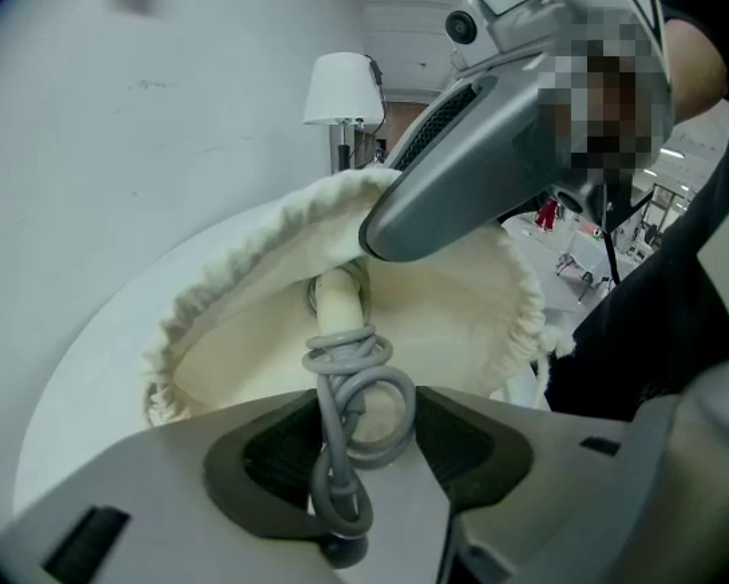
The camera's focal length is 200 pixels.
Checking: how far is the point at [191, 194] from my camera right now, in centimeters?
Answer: 31.8cm
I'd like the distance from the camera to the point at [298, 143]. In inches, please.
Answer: 25.8in
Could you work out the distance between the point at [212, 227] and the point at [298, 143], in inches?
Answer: 20.7in
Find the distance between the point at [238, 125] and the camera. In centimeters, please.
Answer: 37.6cm
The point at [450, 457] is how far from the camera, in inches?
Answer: 2.4in
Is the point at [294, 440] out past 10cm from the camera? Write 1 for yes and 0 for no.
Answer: 0
